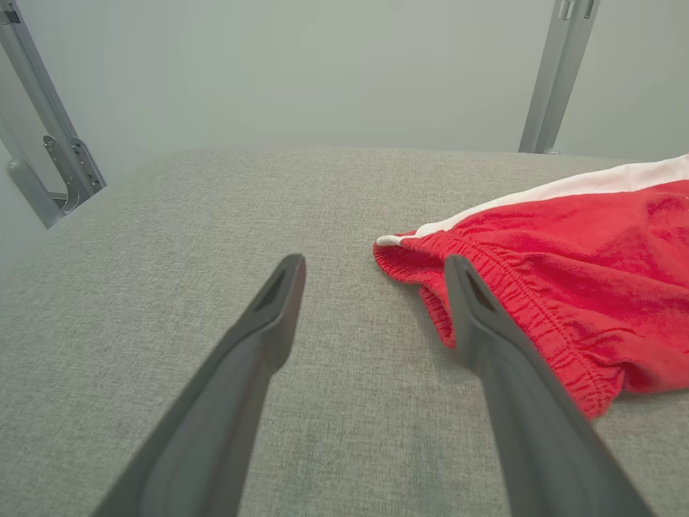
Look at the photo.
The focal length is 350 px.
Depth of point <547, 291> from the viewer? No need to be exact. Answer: 172 mm
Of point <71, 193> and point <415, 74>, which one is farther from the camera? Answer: Point <71, 193>
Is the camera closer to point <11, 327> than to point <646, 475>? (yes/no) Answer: No
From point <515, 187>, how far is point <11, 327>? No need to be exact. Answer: 384 mm
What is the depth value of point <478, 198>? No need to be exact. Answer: 282 mm
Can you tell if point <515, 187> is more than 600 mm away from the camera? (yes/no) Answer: No
